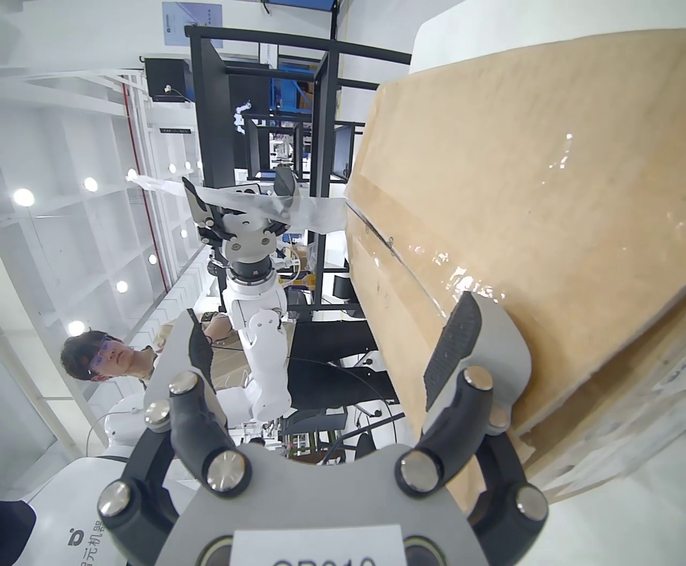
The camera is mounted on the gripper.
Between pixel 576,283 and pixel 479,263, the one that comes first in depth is pixel 576,283.
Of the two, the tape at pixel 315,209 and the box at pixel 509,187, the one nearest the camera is the box.
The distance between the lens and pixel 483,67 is 12 cm.
